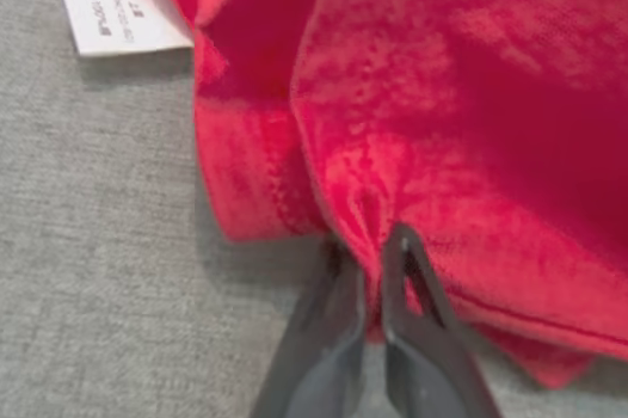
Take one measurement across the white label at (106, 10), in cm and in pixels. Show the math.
Real size ~ 2.6 cm
Edge pixels: (66, 15), (173, 4)
Apparent size = sqrt((173 - 66)**2 + (15 - 4)**2) = 108 px
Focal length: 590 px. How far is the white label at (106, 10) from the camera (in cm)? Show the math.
Distance from the camera = focal length * real size / apparent size = 590 * 2.6 / 108 = 14.2 cm
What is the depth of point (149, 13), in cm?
15.1
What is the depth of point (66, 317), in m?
0.104
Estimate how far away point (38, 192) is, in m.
0.118
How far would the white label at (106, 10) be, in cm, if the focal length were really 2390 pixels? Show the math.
Distance from the camera = focal length * real size / apparent size = 2390 * 2.6 / 108 = 57.5 cm
